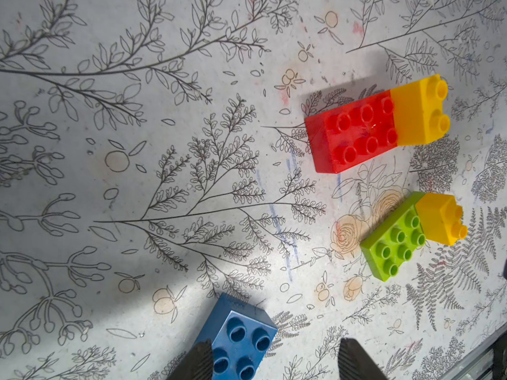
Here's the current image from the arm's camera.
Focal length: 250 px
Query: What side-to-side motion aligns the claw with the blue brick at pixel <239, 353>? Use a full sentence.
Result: Relative to the jaws, the side-to-side position of the blue brick at pixel <239, 353> is 1.7 cm to the left.
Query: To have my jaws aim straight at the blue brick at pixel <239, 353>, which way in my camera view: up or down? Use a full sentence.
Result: In the camera picture, the jaws need to travel toward the blue brick at pixel <239, 353> by going down.
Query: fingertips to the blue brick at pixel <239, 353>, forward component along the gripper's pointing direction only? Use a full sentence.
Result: Ignoring sideways offset, the blue brick at pixel <239, 353> is ahead of the fingertips along the tool axis by 2.0 cm.
